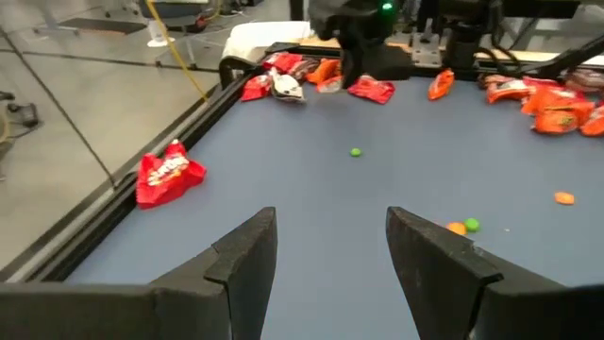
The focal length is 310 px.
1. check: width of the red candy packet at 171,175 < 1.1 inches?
No
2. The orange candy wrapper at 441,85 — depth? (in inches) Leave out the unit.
19.7
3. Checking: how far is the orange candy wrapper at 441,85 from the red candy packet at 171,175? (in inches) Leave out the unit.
17.0
